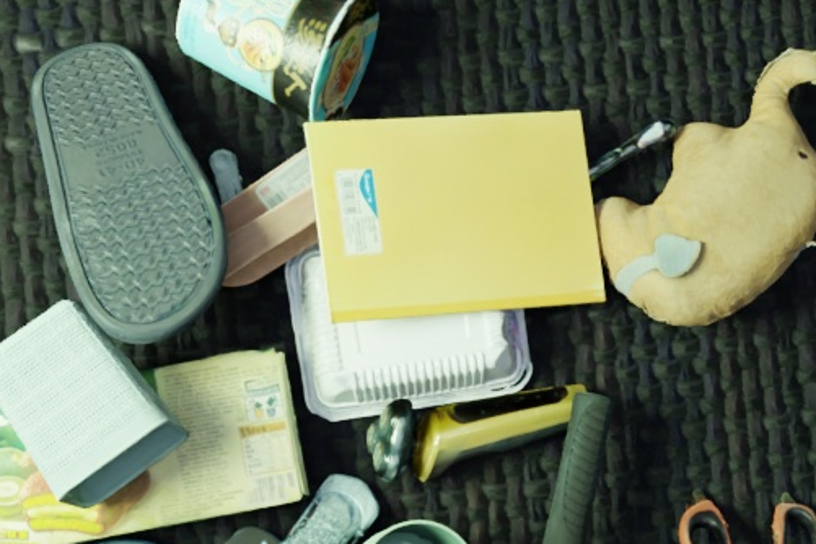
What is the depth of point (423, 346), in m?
1.07
